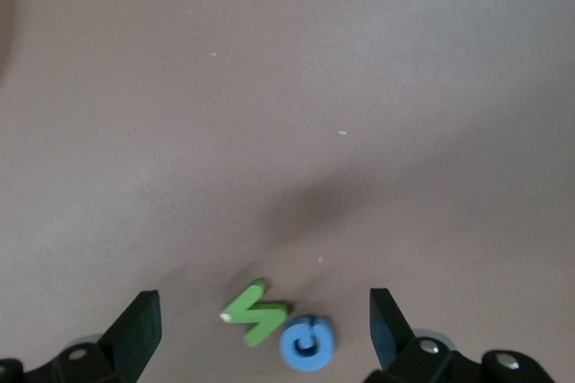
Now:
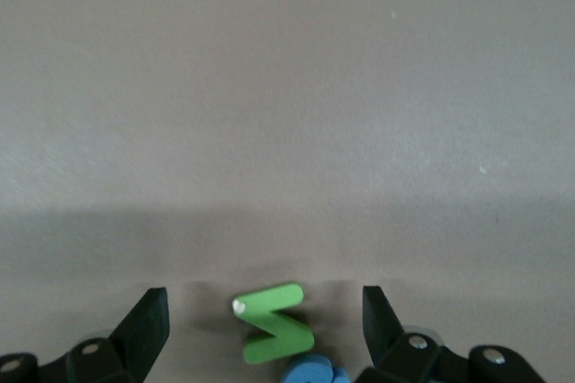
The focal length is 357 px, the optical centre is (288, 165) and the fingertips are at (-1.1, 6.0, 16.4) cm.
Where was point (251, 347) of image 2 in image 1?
[247, 336]
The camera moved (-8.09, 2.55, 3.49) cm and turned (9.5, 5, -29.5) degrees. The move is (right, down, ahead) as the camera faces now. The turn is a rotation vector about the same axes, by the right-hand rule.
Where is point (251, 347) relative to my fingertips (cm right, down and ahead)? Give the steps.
In image 1: (247, 336)
Lens distortion: small
Without the rotation = (247, 336) rotated by (-9.5, -5, 29.5) degrees = (106, 361)
Shift in x = 106 - 251 = -145 px
Pixels from centre = 106 - 288 = -182 px
Depth = (focal length · move right - pixels from centre · move ahead) / shift = (357 · (-8.09) - (-182) · 3.49) / (-145) = (-2888.13 - (-635.18)) / (-145) = -2252.95 / (-145) = 15.5 cm
Right of the camera = (x - centre x) · depth / focal length = (251 - 288) · 15.5 / 357 = -1.6 cm
Down from the camera = (y - centre y) · depth / focal length = (347 - 165) · 15.5 / 357 = 7.9 cm
From the fingertips = (right, down, depth) - fingertips = (-1.6, 7.9, 15.5) - (-1.1, 6.0, 16.4) = (-0.5, 1.9, -0.9) cm
Between the fingers? no
